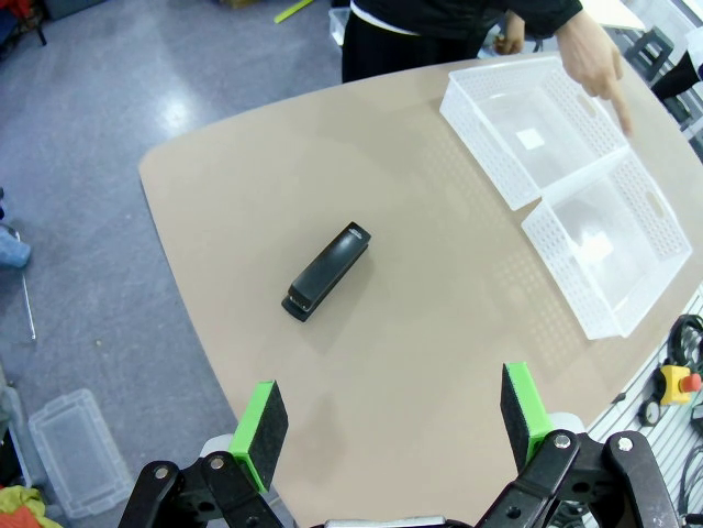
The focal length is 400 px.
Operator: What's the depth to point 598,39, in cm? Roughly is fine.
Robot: 37 centimetres, roughly.
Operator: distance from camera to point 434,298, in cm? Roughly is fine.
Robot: Close to 46 centimetres.
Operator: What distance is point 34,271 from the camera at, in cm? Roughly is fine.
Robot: Roughly 121 centimetres.
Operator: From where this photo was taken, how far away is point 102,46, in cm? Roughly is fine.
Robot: Point 102,46 sits about 166 centimetres away.
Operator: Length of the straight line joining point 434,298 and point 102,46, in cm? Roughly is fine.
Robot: About 230 centimetres.
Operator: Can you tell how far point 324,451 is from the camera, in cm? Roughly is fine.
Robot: 38 centimetres from the camera.
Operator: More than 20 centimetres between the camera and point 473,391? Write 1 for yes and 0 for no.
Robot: 1
